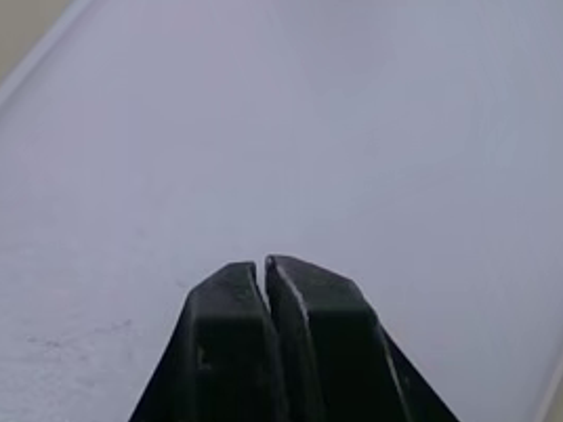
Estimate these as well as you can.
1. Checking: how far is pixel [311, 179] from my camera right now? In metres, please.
0.117 metres
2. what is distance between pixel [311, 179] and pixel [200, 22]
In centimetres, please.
3.3 centimetres
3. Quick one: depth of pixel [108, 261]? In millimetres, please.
110 millimetres
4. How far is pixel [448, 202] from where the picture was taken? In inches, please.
4.6 inches
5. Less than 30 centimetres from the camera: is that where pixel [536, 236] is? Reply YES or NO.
YES
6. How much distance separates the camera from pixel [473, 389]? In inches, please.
4.2 inches
